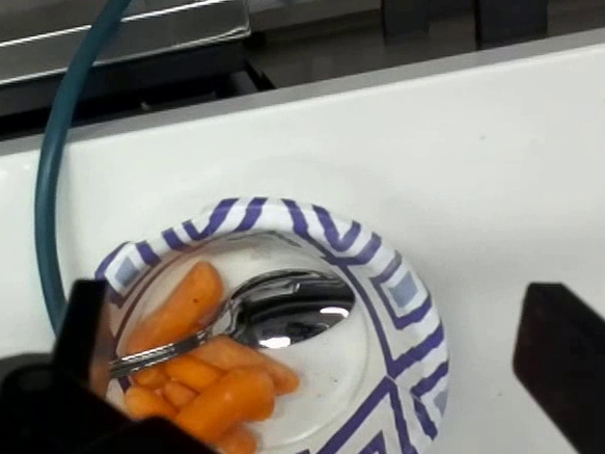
How far does the spot at pixel <144, 319> sit from the carrot near <183, 309> (cm)?

~1.9 centimetres

Is the carrot near <183, 309> farther from the camera than the spot at pixel <25, 376>, or is it the other way around?

The carrot near <183, 309>

What's the spatial distance between the purple-and-white patterned paper bowl near <418, 358> and the spot at pixel <438, 133> (cm)?

~8.8 centimetres

From where this photo was taken, how far away is the metal spoon near <293, 309> (cm)?

~31.5 centimetres

Distance, the spot at pixel <172, 179> to the metal spoon near <293, 309> (cm)?

~7.2 centimetres

What is the direct line distance between the spot at pixel <35, 193> and the spot at pixel <499, 199> (cm)?

~18.5 centimetres

Is the purple-and-white patterned paper bowl near <418, 358> less than 59 centimetres out from the lens?

Yep

